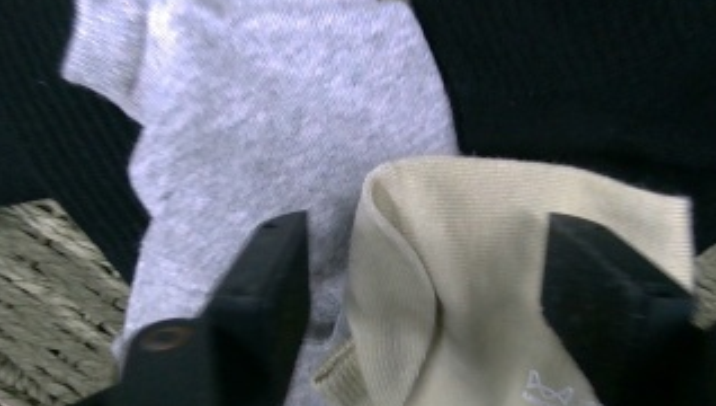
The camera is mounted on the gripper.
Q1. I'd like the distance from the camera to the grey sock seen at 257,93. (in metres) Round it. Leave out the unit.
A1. 0.11

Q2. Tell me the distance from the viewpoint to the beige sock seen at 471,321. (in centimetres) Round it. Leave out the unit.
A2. 10

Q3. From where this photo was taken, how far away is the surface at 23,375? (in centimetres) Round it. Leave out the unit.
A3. 16

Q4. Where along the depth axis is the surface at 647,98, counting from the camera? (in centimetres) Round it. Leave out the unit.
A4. 11

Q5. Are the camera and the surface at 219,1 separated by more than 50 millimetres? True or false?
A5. true

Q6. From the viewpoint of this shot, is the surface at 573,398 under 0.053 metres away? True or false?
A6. false

